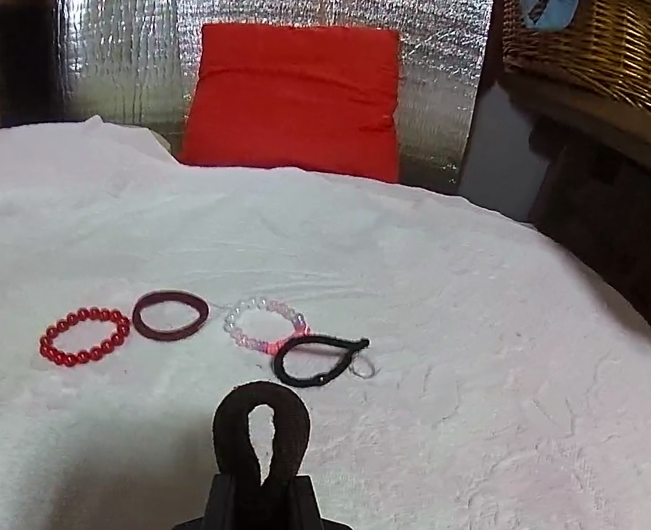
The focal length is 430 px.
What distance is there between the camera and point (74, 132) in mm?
579

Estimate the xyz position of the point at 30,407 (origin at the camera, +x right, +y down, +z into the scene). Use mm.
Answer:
(-176, 77, 201)

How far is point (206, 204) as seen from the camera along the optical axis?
0.487 metres

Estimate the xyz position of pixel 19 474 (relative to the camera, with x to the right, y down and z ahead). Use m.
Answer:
(-0.160, 0.102, 0.161)

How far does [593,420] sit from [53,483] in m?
0.370

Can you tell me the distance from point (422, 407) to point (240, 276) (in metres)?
0.180

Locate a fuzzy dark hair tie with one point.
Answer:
[261, 442]

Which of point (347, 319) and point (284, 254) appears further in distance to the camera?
point (284, 254)

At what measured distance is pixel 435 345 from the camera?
1.021 ft

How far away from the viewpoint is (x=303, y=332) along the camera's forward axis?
0.958 ft

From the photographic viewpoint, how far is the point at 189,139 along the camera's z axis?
755mm

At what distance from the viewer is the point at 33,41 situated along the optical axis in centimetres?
78.2

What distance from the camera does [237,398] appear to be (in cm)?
13.3

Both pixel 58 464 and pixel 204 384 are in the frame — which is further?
pixel 204 384

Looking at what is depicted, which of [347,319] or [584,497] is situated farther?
[347,319]

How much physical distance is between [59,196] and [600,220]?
3.538ft

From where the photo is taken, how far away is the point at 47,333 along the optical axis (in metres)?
0.258

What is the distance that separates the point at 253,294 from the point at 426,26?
81.1 centimetres
